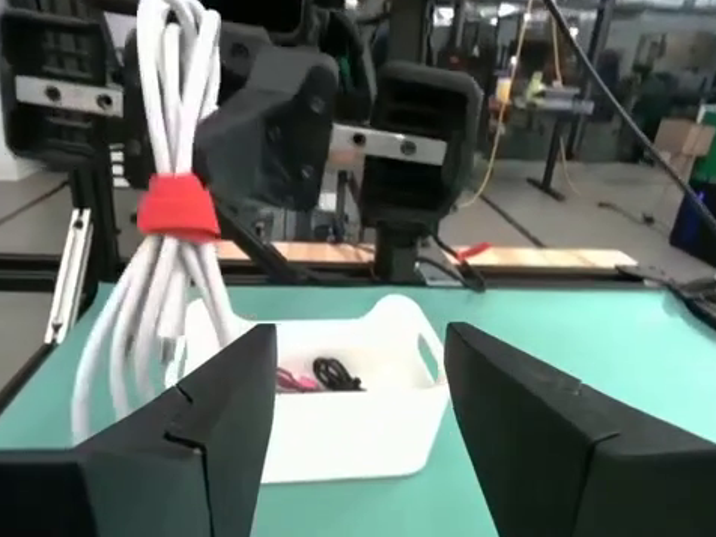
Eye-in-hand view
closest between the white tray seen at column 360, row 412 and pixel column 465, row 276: white tray seen at column 360, row 412
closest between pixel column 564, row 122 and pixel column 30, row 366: pixel column 30, row 366
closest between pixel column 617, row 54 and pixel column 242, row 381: pixel column 242, row 381
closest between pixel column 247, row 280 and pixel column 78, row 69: pixel column 78, row 69
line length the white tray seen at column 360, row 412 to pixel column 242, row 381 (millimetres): 250
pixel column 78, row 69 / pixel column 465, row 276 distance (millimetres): 517
